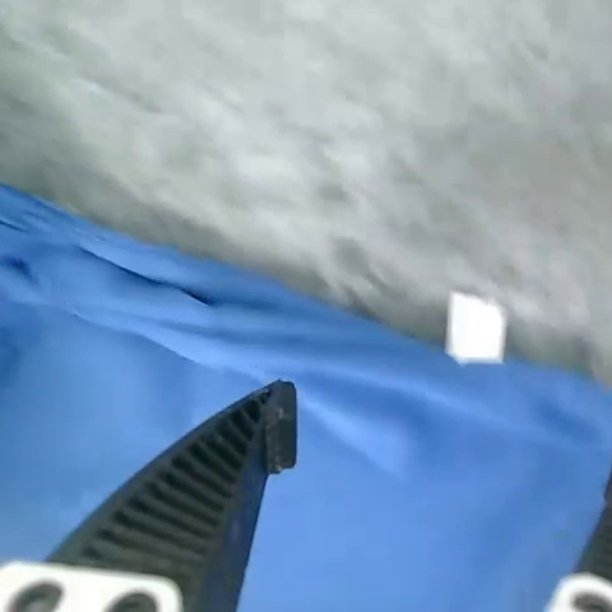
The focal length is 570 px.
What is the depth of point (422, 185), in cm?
15.3
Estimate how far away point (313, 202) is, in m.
0.155
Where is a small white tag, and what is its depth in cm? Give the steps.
Location: (476, 319)
Endpoints: (474, 361), (478, 297)
Span in pixels = sqrt((478 - 474)**2 + (361 - 297)**2) = 64 px
Physical span ~ 1.9 cm
Depth = focal length * physical span / span in pixels = 570 * 1.9 / 64 = 16.9 cm
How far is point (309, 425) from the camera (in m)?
0.182
